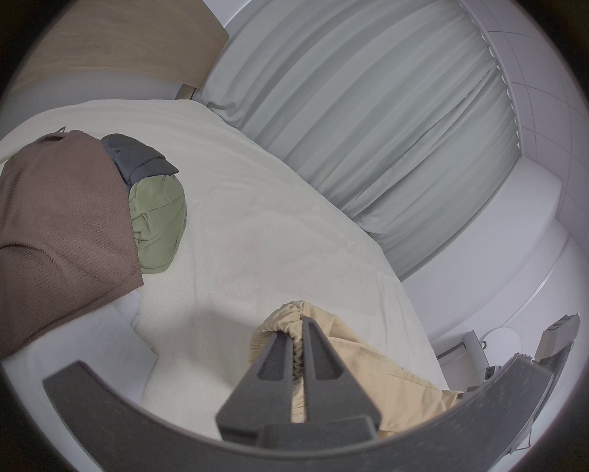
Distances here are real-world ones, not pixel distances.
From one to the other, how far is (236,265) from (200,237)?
0.231 feet

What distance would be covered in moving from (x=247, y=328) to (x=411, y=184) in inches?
58.80

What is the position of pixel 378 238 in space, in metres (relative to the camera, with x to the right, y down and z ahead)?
(0.825, 0.018, 1.462)

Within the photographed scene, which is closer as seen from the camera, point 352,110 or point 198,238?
point 198,238

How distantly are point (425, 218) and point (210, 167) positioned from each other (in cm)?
178.5

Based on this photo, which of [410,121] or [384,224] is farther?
[384,224]

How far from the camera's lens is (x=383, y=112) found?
817 millimetres

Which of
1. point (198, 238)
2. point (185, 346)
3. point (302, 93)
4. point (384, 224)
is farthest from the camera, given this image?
point (384, 224)

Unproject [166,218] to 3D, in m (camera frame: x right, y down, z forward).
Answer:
(-0.161, -0.023, 0.166)

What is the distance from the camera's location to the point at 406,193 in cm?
115.9

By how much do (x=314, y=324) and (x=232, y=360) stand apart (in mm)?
137

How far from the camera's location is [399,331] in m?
0.464

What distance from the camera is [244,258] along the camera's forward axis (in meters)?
0.257

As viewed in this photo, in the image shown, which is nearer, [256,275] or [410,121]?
[256,275]

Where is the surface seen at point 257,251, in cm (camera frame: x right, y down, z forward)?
(-6.8, 2.8, 29.0)

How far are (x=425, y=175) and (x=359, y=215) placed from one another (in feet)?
2.240

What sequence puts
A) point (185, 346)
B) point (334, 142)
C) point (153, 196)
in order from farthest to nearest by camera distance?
1. point (334, 142)
2. point (153, 196)
3. point (185, 346)

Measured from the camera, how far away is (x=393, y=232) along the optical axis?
55.72 inches

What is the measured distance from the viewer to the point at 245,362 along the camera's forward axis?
0.150 metres

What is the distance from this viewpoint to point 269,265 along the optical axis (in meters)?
0.285

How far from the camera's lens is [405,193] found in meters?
1.156

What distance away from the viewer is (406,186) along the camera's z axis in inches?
44.36

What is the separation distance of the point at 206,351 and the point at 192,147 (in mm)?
482
